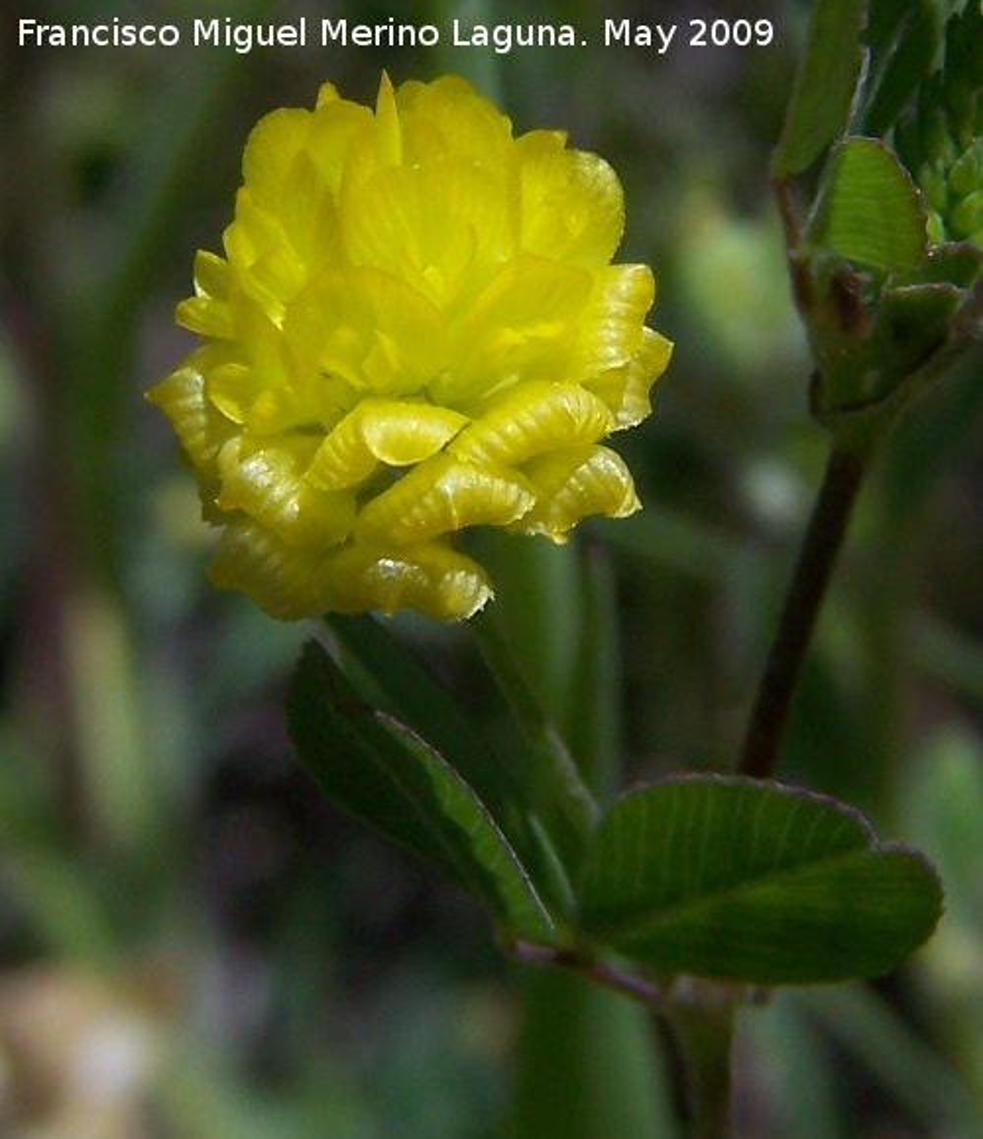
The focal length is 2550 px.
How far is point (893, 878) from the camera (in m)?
0.066
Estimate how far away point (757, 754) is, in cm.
7.3
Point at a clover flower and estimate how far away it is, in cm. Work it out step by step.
Position in the image: (407, 353)
Endpoints: (293, 616), (506, 120)
Size in pixels = sqrt((506 - 293)^2 + (616 - 120)^2) = 540 px
Physical size: about 1.4 cm
Depth = focal length * physical size / size in pixels = 2550 * 1.4 / 540 = 6.6 cm
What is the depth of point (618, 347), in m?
0.066
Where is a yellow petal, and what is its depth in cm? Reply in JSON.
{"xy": [443, 502], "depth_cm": 6.3}
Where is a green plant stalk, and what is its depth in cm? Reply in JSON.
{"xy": [805, 606], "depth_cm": 7.1}
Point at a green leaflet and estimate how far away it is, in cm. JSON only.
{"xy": [753, 886], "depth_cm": 6.8}
